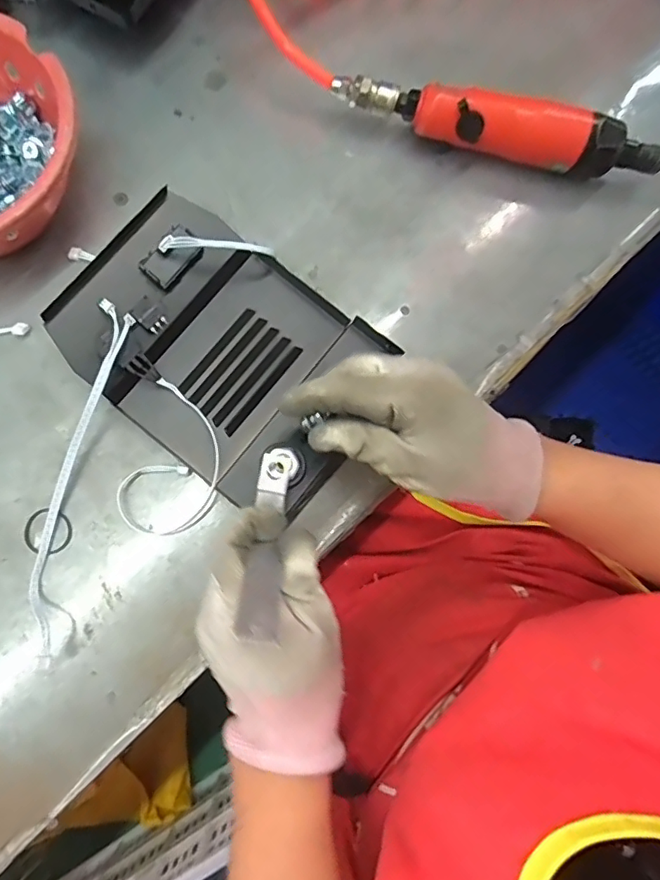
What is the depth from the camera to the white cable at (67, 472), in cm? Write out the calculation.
Edges: (113, 302), (41, 664)
Actual size parallel to the image plane ≈ 24.9 cm
Apparent size = sqrt((113 - 41)^2 + (664 - 302)^2) = 369 px
Focal length ≈ 530 px
Distance from the camera = focal length * actual size / apparent size = 530 * 24.9 / 369 = 35.8 cm
